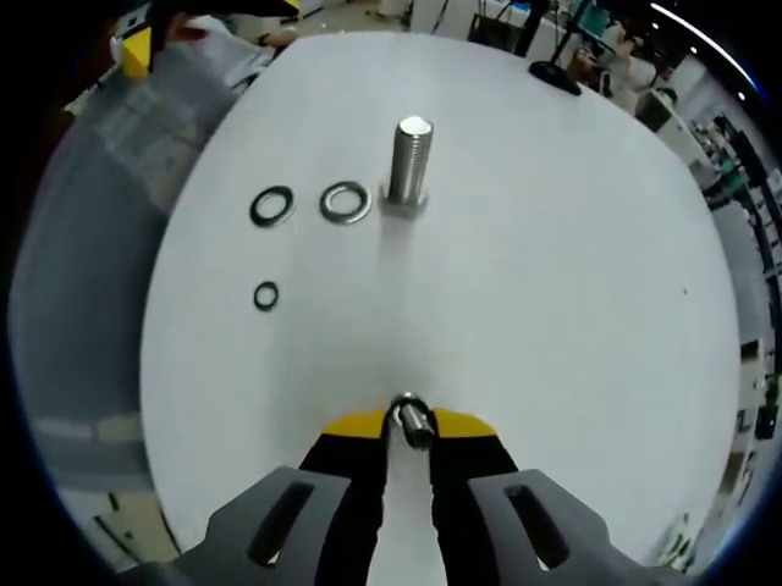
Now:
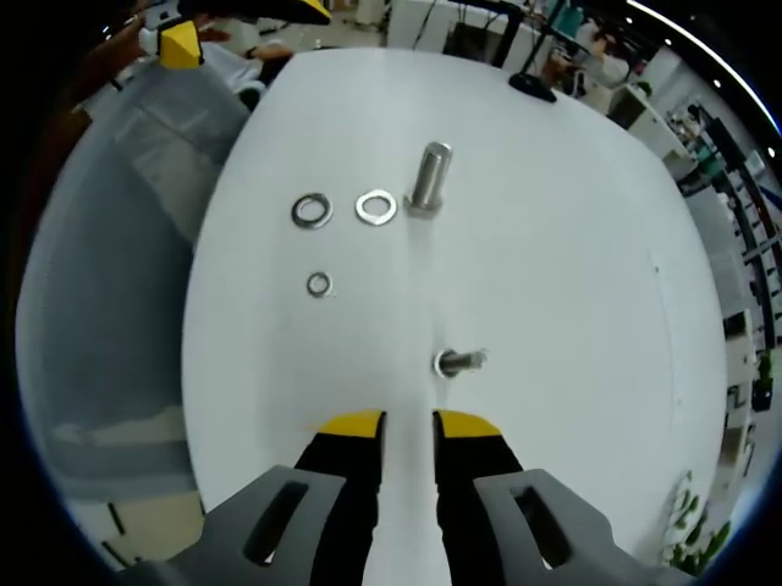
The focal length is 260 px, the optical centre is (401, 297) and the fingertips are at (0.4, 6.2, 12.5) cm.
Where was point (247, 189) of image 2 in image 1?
[215, 183]
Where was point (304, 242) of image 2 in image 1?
[261, 240]
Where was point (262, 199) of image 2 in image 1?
[227, 193]
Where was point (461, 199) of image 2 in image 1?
[452, 194]
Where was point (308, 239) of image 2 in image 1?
[265, 238]
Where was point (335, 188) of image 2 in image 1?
[303, 181]
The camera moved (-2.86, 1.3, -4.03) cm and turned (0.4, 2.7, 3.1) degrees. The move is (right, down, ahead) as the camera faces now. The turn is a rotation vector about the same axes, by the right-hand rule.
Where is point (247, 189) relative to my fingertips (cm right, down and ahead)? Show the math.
Match in image 1: (215, 183)
Lens distortion: too large to triangulate
Depth ~ 20.1 cm
Right of the camera ~ -14.8 cm
Down from the camera ~ -10.3 cm
Offset = (right, down, depth) - fingertips = (-14.8, -10.3, 20.1) - (0.4, 6.2, 12.5) = (-15.2, -16.5, 7.6) cm
Is that point where the fingertips would close? no
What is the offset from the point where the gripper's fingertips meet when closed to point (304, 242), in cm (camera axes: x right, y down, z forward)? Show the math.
Match in image 1: (261, 240)
Lens distortion: too large to triangulate
Depth ~ 19.2 cm
Right of the camera ~ -7.7 cm
Down from the camera ~ -4.4 cm
Offset = (right, down, depth) - fingertips = (-7.7, -4.4, 19.2) - (0.4, 6.2, 12.5) = (-8.1, -10.6, 6.7) cm
Is that point where the fingertips would close? no
